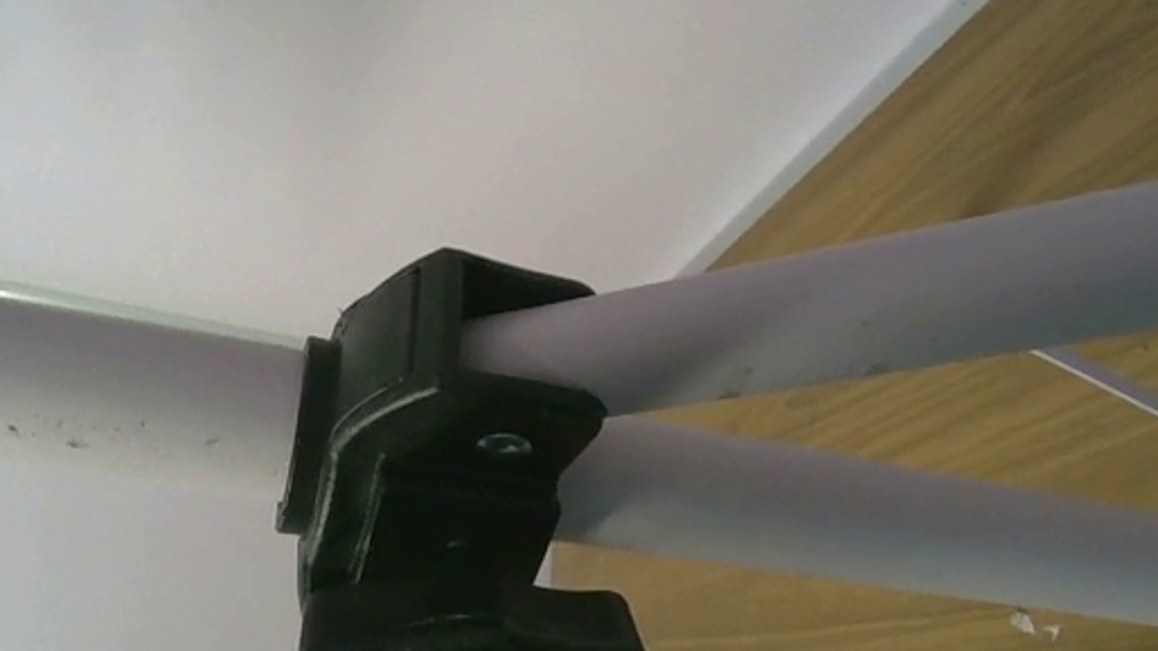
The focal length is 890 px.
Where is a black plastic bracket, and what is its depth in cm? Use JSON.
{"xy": [420, 501], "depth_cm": 9.6}
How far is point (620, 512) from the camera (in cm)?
11.0
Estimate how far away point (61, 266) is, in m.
0.699
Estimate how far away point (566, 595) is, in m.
0.094
